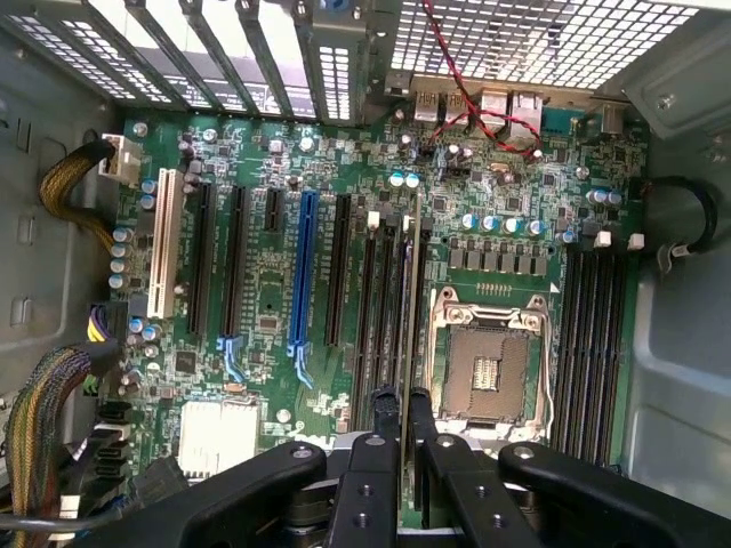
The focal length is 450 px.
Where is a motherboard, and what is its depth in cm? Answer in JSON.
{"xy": [303, 267], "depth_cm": 26.4}
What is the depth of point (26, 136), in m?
0.20
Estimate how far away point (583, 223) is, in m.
0.28
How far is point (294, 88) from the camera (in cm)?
22.6
